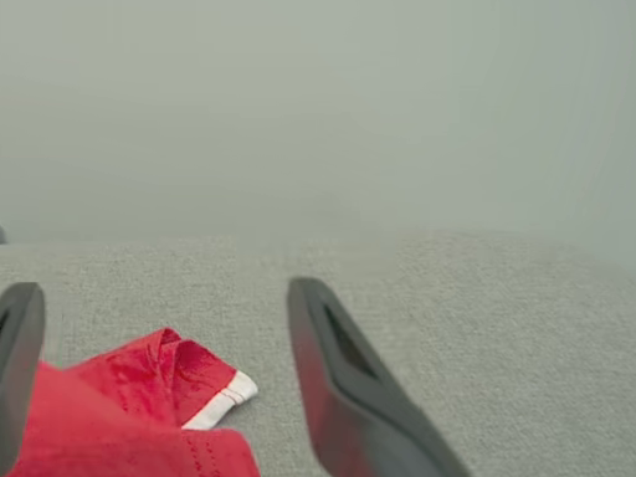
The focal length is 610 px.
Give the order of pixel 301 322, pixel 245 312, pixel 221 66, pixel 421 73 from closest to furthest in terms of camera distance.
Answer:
pixel 301 322, pixel 245 312, pixel 221 66, pixel 421 73

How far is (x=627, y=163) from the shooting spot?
82.2cm

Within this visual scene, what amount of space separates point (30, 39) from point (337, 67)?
1.036ft

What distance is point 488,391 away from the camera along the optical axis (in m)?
0.308

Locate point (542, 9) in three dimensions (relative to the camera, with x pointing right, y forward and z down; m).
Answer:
(0.216, 0.699, -0.229)

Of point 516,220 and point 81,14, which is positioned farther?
point 516,220

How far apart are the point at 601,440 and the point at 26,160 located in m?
0.571

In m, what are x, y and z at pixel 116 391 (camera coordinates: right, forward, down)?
(-0.079, 0.236, 0.062)

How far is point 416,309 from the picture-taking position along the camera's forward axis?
0.364 meters

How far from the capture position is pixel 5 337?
0.280 ft

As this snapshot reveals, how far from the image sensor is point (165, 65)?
618 millimetres

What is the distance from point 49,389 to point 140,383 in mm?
52

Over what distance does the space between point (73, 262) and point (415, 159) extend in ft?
1.532

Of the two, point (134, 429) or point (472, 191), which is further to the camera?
point (472, 191)

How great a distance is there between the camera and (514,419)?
11.57 inches

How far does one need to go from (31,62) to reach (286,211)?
33.1 centimetres

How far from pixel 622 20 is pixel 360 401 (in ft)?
2.467

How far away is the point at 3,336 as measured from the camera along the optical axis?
86 millimetres

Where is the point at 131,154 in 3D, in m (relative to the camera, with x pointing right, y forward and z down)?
(-0.201, 0.655, -0.093)

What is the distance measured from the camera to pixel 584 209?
2.756ft

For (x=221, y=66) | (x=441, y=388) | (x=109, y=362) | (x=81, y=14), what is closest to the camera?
(x=109, y=362)

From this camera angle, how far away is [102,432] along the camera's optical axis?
7.27 inches

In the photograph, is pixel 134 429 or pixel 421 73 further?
pixel 421 73
